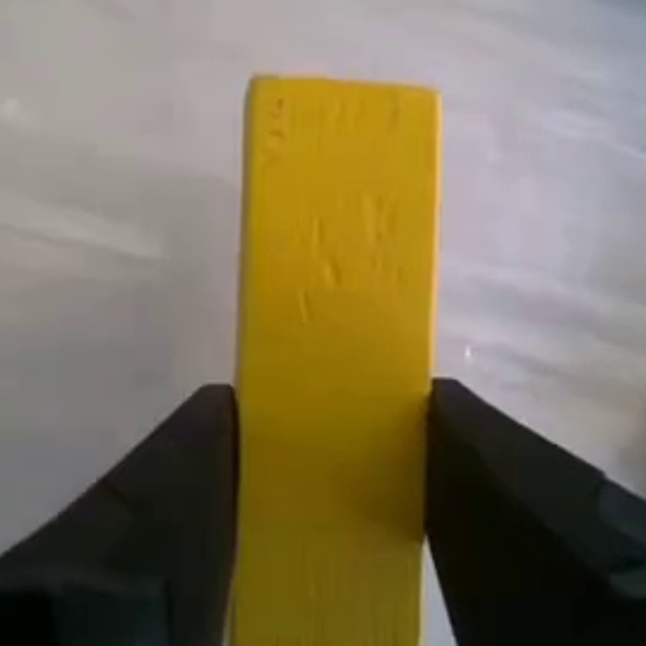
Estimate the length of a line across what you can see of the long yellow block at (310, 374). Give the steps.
Real size ≈ 2.5 cm
Edges: (236, 372), (430, 378)
Size in pixels = √((430 - 236)² + (378 - 372)²) = 194 px
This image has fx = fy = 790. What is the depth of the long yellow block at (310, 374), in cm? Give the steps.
Distance from the camera = focal length · real size / size in pixels = 790 · 2.5 / 194 = 10.2 cm
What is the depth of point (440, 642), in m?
0.157
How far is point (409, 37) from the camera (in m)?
0.164
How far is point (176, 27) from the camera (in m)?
0.154
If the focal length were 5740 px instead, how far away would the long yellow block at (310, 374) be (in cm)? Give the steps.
Distance from the camera = focal length · real size / size in pixels = 5740 · 2.5 / 194 = 74.0 cm
